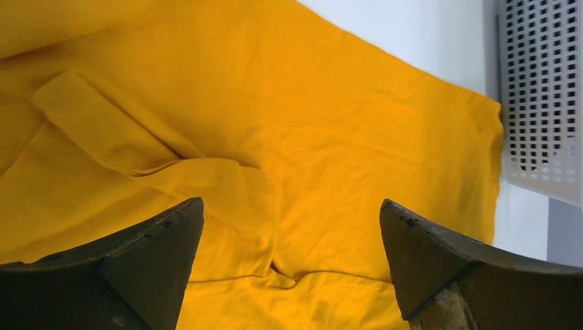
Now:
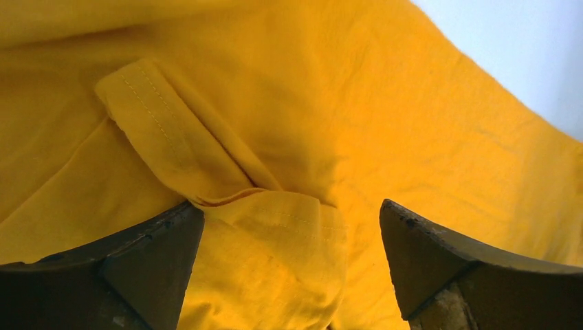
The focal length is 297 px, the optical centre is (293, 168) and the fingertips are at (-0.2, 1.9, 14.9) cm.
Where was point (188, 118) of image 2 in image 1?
[113, 113]
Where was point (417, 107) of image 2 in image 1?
[315, 79]
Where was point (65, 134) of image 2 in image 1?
[16, 137]
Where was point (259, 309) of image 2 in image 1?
[210, 261]
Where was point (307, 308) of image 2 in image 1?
[251, 254]
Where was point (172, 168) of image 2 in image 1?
[106, 152]
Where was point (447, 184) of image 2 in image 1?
[358, 138]
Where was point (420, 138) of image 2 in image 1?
[323, 103]
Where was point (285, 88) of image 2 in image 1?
[195, 78]
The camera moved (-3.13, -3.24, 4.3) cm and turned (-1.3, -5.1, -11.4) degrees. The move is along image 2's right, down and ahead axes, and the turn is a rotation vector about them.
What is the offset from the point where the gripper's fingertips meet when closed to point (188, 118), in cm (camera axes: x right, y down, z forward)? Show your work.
Same point in image 1: (113, 113)
Lens distortion: small
Corrected for the turn = (113, 113) rotated by (1.3, 5.1, 11.4) degrees = (161, 78)
Disparity in y = 78 - 118 = -40 px
Pixels from centre = 78 - 168 = -90 px
Depth = (focal length * move down - pixels from centre * move ahead) / disparity = (297 * (-3.24) - (-90) * 4.3) / (-40) = (-962.28 - (-387)) / (-40) = -575.28 / (-40) = 14.4 cm
Right of the camera = (x - centre x) * depth / focal length = (188 - 293) * 14.4 / 297 = -5.1 cm
Down from the camera = (y - centre y) * depth / focal length = (118 - 168) * 14.4 / 297 = -2.4 cm
From the fingertips = (right, down, depth) - fingertips = (-5.1, -2.4, 14.4) - (-0.2, 1.9, 14.9) = (-4.9, -4.3, -0.5) cm
Between the fingers? no
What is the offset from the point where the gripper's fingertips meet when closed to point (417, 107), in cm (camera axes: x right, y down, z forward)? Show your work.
Same point in image 1: (315, 79)
Lens distortion: small
Corrected for the turn = (315, 79) rotated by (1.3, 5.1, 11.4) degrees = (360, 79)
Disparity in x = 360 - 417 = -57 px
Pixels from centre = 360 - 293 = 67 px
Depth = (focal length * move right - pixels from centre * move ahead) / disparity = (297 * (-3.13) - 67 * 4.3) / (-57) = (-929.61 - 288.1) / (-57) = -1217.71 / (-57) = 21.4 cm
Right of the camera ≈ 9.1 cm
Down from the camera ≈ -4.4 cm
From the fingertips = (right, down, depth) - fingertips = (9.1, -4.4, 21.4) - (-0.2, 1.9, 14.9) = (9.3, -6.3, 6.5) cm
Between the fingers? no
